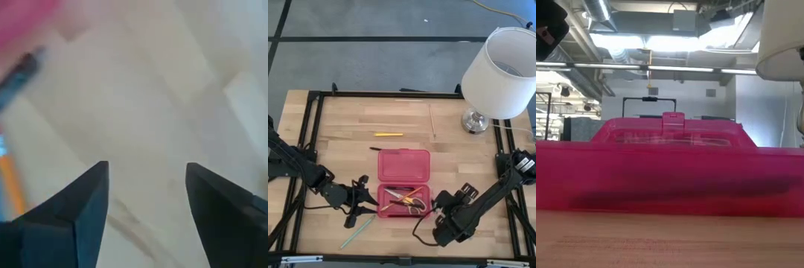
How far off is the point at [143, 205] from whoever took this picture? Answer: 8.4 in
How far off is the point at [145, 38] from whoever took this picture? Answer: 7.8 in
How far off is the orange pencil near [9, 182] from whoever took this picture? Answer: 6.3 in
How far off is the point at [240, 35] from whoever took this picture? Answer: 9.5 in
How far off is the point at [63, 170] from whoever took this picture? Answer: 7.1 in
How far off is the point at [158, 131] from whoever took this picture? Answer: 8.3 in
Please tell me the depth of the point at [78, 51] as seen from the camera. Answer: 6.9 in
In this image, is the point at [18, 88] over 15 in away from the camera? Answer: no
